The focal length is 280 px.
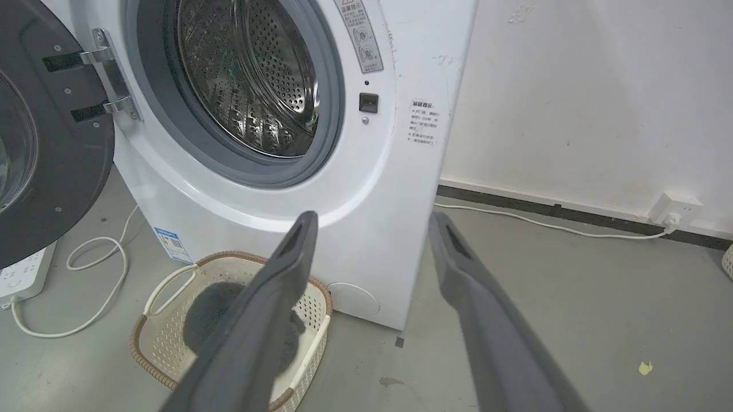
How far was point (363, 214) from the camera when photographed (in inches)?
16.09

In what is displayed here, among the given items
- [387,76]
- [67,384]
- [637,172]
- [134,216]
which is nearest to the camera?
[387,76]

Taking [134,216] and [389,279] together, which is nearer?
[389,279]

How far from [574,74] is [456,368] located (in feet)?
2.409

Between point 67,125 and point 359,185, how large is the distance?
439mm

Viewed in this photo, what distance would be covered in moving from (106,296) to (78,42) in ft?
1.869

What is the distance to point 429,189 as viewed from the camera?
35.3cm

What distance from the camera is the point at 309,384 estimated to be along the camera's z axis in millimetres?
503

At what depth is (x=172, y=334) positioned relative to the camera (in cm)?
50.4

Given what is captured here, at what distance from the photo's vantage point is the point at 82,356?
0.544m

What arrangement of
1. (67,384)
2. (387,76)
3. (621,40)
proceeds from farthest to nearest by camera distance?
(621,40) > (67,384) > (387,76)

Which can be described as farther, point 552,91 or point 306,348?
point 552,91

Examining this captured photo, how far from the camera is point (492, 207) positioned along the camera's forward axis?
36.47 inches

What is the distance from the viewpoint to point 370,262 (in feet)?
1.542

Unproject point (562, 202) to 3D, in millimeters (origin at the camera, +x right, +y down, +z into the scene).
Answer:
(608, -1, 850)

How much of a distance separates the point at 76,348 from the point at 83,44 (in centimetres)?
59.8

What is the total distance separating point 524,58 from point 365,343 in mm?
770

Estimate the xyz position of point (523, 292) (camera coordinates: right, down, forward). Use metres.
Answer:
(0.391, 0.223, 0.684)

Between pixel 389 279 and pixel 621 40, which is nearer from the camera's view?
pixel 389 279

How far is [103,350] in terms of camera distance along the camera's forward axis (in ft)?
1.824

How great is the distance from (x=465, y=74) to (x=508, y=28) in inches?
5.41

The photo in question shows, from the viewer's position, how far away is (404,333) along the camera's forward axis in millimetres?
602

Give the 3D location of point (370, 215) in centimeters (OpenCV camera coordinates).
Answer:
(0.8, 1.9, 40.7)
